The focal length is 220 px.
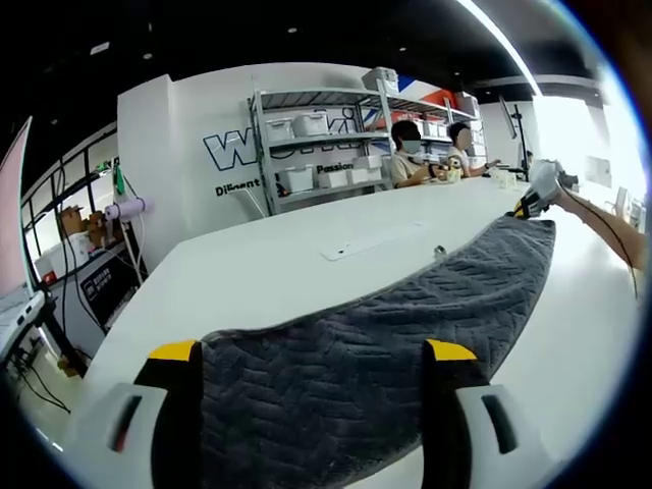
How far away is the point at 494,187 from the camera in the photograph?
888 millimetres

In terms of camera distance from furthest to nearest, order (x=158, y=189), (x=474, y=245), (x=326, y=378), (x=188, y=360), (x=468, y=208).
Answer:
(x=158, y=189) > (x=468, y=208) > (x=474, y=245) > (x=326, y=378) > (x=188, y=360)

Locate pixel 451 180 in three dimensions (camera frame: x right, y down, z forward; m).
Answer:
(0.892, -0.446, 1.221)

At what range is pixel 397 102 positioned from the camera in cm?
269.2

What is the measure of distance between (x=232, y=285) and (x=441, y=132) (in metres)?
4.472

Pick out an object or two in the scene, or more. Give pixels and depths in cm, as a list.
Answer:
- white tabletop [256,275]: 37.7 cm

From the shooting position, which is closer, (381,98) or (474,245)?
(474,245)

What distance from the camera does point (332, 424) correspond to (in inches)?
4.26

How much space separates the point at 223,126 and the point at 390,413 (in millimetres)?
3031

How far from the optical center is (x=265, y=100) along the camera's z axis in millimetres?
2032

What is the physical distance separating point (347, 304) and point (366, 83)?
12.179ft

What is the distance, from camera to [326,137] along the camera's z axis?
215.6 cm

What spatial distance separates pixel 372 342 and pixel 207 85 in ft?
10.820

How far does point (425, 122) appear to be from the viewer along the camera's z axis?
3.111 metres

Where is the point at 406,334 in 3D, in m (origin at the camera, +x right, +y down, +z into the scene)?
(0.079, 0.081, 0.174)

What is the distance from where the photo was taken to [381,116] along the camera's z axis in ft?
10.084

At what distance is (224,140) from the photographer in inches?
92.03

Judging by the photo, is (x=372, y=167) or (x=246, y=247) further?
(x=372, y=167)
